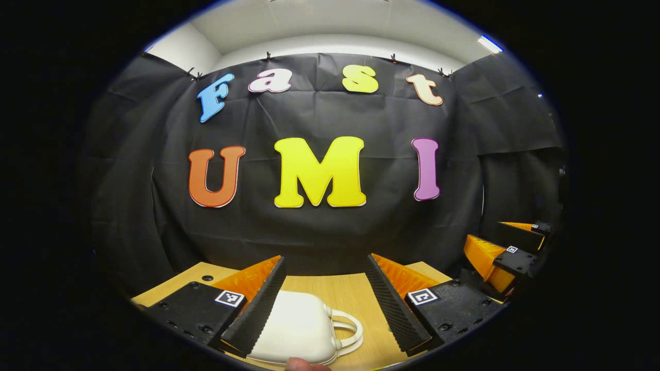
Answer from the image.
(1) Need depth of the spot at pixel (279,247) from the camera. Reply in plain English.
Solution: I'd say 56.4 centimeters.
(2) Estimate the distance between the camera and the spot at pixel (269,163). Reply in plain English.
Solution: About 57.6 centimeters from the camera.
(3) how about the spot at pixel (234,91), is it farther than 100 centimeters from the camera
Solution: no
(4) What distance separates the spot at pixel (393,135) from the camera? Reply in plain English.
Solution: 61.1 centimeters, roughly.
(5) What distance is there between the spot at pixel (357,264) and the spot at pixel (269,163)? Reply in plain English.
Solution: 56.2 centimeters
